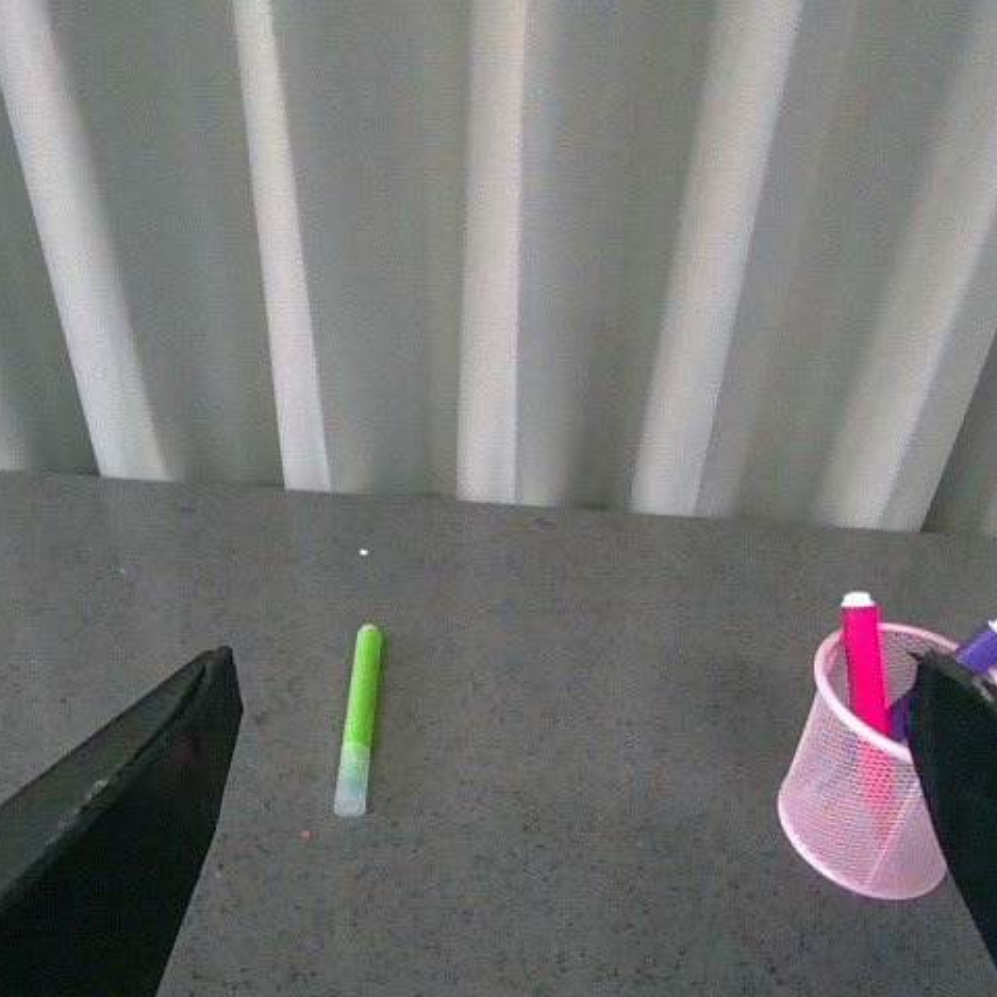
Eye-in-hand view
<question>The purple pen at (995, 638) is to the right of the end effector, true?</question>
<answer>yes</answer>
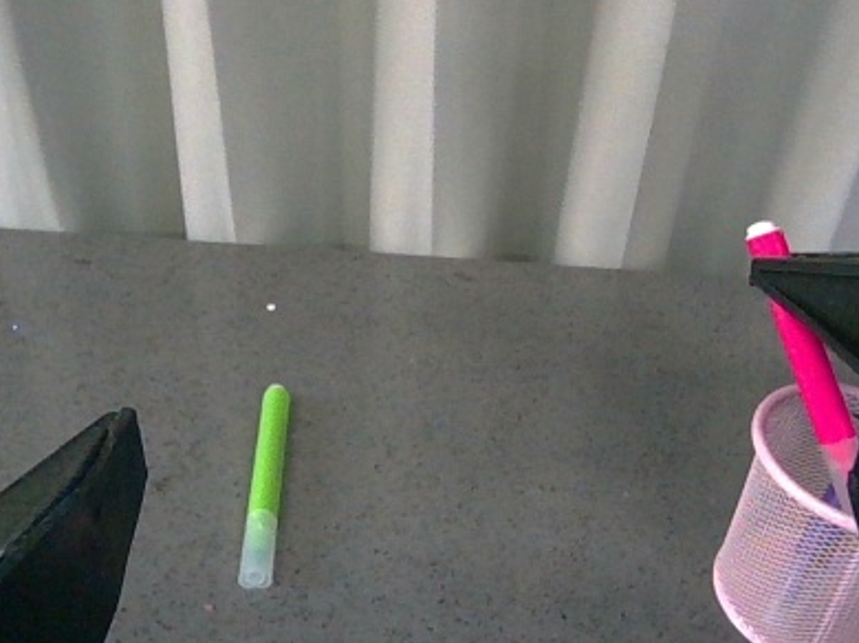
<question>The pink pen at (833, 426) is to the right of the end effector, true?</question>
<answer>yes</answer>
